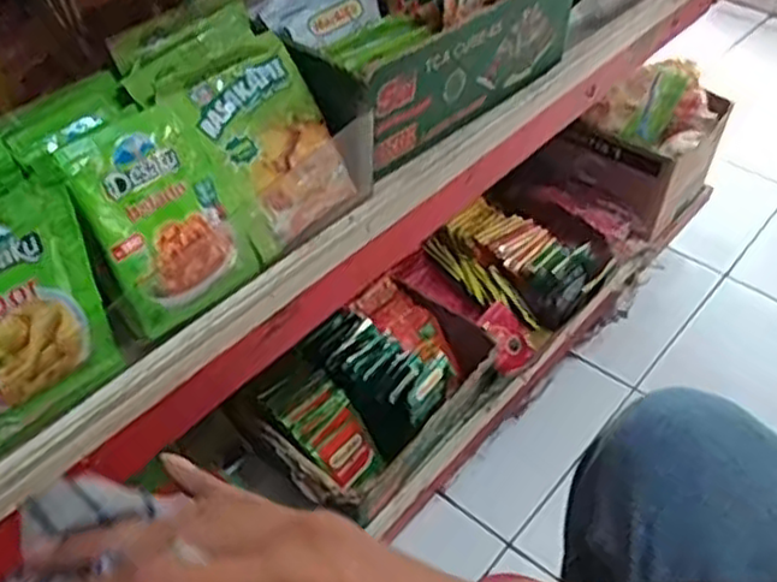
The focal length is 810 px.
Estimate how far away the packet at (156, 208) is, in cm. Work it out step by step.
Edges: (118, 120), (206, 310)
True size ≈ 11.7 cm
Apparent size = √((206 - 118)² + (310 - 120)²) = 209 px
Distance from the camera = focal length × true size / apparent size = 810 × 11.7 / 209 = 45.3 cm
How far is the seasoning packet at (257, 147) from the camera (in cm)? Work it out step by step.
Edges: (210, 61), (319, 229)
True size ≈ 12.7 cm
Apparent size = √((319 - 210)² + (229 - 61)²) = 200 px
Distance from the camera = focal length × true size / apparent size = 810 × 12.7 / 200 = 51.4 cm
